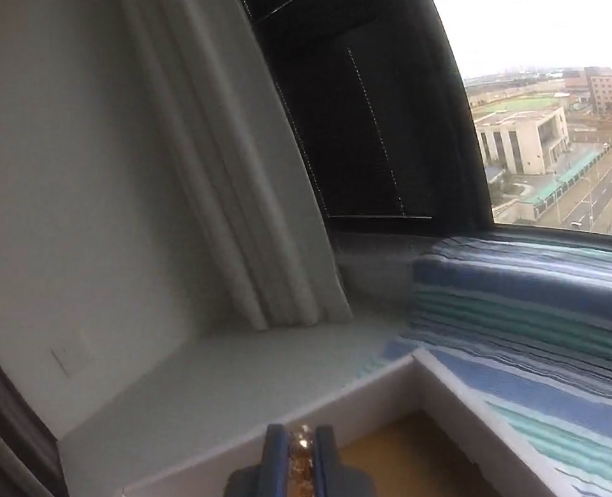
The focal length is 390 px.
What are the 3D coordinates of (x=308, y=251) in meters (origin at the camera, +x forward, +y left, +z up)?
(0.806, -0.006, -0.006)

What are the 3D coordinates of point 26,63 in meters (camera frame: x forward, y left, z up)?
(0.701, 0.662, 0.497)

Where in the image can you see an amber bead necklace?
[302,460]

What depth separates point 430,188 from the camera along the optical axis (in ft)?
2.554

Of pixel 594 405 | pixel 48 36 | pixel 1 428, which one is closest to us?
pixel 594 405

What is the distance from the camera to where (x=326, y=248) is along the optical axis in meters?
0.784

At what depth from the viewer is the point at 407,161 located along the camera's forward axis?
80.2 centimetres

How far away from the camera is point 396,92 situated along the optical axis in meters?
0.738

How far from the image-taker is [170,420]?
694 mm

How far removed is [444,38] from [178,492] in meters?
0.867

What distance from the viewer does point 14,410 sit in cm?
65.8

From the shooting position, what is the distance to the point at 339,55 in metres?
0.787

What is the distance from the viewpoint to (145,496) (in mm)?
431

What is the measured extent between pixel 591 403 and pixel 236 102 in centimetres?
78.3

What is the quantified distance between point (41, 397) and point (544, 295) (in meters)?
1.096

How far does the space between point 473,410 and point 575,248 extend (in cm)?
38.1

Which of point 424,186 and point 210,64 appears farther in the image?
point 424,186

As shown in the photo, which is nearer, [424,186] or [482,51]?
[482,51]
